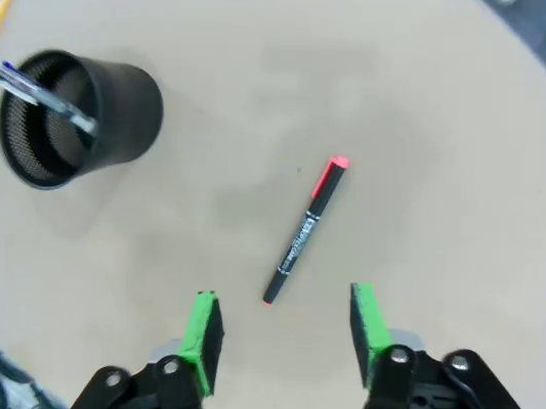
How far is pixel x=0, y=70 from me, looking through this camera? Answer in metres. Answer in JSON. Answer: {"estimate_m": 0.160}
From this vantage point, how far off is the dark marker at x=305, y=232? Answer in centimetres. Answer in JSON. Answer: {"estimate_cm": 27.8}
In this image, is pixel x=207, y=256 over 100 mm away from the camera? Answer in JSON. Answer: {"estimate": true}
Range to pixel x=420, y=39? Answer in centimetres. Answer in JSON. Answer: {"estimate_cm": 24.7}
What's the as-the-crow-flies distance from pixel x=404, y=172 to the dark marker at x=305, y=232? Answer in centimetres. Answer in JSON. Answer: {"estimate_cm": 8.8}
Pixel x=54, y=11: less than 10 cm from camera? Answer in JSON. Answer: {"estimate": false}
